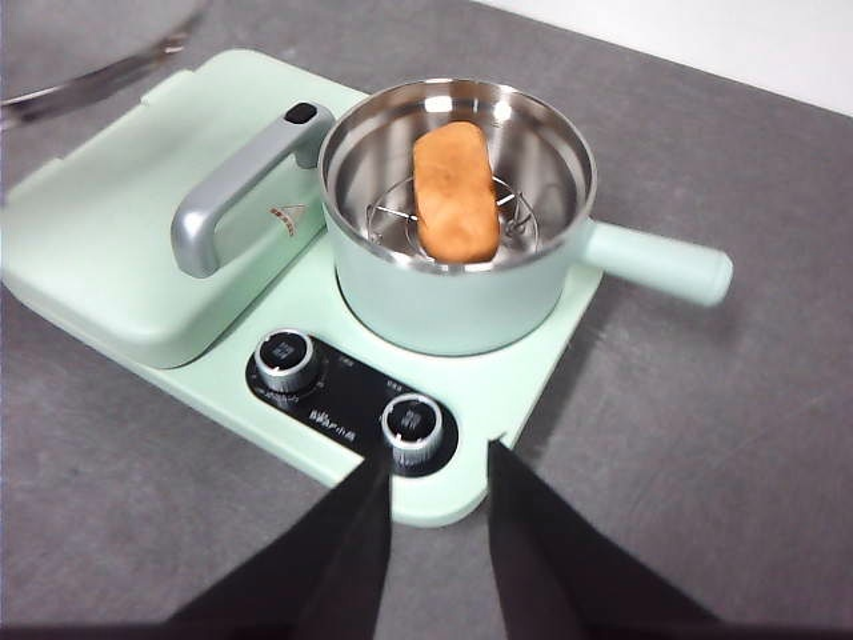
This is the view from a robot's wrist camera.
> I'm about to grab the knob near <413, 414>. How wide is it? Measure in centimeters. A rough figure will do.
3 centimetres
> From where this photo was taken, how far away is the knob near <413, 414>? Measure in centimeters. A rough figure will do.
32 centimetres
